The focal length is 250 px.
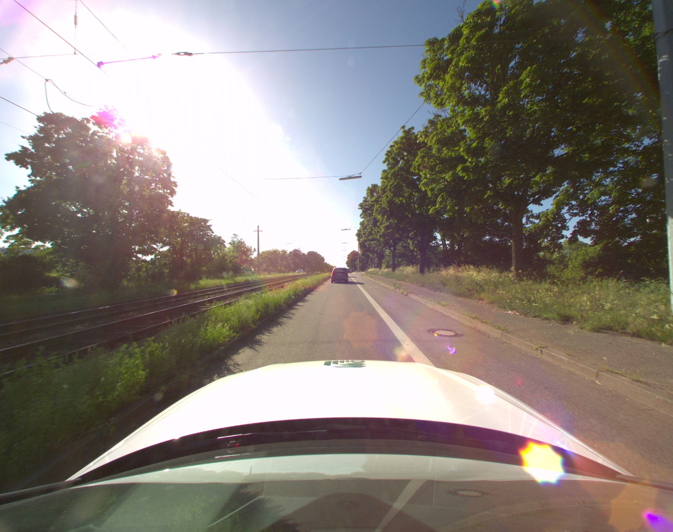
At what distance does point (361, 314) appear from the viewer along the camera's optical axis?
7866 millimetres

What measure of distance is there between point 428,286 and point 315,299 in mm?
6724

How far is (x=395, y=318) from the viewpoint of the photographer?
7172 mm

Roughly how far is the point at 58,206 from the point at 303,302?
67.0 ft

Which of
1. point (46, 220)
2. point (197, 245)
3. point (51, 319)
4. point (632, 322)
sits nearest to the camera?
point (632, 322)

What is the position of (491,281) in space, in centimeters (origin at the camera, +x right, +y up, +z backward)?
(631, -71, -1059)

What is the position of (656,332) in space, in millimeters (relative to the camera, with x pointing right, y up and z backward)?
(5382, -1145, -4294)

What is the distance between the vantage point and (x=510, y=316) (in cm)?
664

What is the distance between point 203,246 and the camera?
116 ft

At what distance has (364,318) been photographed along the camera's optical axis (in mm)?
7289

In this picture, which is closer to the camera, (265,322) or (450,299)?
(265,322)

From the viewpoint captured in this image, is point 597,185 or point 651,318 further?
point 597,185

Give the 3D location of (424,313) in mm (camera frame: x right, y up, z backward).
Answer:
(2685, -1549, -8129)

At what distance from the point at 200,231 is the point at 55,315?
36609mm

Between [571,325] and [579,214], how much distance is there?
9.94 m

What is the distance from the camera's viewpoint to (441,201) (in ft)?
33.5

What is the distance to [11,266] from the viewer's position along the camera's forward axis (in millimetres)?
18577

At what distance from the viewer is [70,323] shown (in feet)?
22.8

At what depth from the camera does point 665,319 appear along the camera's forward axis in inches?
167

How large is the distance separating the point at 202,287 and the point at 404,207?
15752 mm

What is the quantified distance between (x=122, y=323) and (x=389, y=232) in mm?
18933

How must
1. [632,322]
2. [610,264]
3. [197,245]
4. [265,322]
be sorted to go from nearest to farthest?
[632,322] < [265,322] < [610,264] < [197,245]

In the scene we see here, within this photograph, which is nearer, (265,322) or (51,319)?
(265,322)
